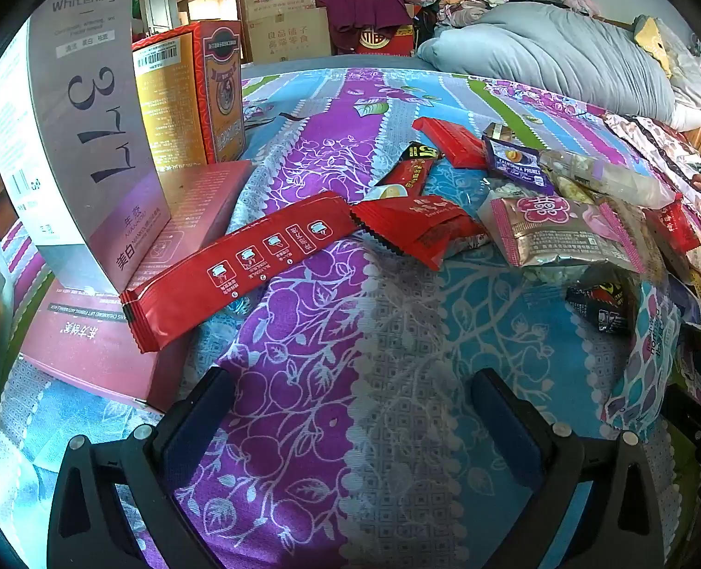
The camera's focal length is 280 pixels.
the camera and the long red packet located at 235,269 more than 200 millimetres apart? No.
What distance is the spot at 583,177 from the camera at, in millimetres? Tell me briefly. Estimated at 132 millimetres.
Is the spot at 228,515 set back farther from the camera than the spot at 153,233? No.
Is it the red-and-gold box located at 194,90 or the spot at 179,164 that's closer to the camera? Tell me briefly. the red-and-gold box located at 194,90
Quick one: depth of the spot at 351,244, in millimetres? Tell me briefly. I'd say 139 millimetres.
Distance from camera: which is greater, the spot at 520,371 or the spot at 367,80? Tell me briefly. My answer is the spot at 367,80.
